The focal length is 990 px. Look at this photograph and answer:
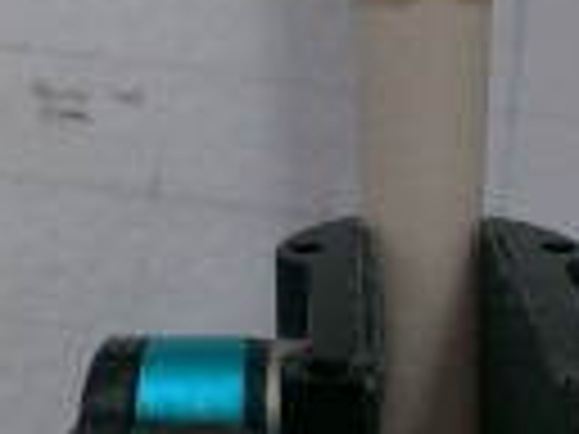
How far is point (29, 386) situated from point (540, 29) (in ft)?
0.287

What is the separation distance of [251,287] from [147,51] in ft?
0.126

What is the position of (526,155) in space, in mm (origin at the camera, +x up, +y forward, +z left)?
(8, 137, -33)

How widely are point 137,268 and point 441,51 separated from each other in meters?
0.059

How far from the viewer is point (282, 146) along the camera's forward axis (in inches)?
5.47

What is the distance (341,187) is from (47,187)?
4.1 cm

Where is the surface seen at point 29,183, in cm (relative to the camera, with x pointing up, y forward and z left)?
(0.5, 13.9, 3.6)

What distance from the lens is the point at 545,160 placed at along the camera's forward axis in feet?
0.449

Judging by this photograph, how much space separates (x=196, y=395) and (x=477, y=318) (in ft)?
0.098

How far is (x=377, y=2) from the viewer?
94mm

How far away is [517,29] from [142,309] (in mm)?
67

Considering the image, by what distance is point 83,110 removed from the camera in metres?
0.142

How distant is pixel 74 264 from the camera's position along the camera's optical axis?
13.5cm

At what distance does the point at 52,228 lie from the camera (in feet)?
0.447

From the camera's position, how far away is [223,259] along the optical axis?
0.440ft

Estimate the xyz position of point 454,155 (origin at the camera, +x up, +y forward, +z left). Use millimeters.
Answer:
(6, 93, -16)

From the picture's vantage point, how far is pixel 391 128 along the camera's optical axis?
9.4 centimetres

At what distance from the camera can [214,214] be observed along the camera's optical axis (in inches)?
5.36
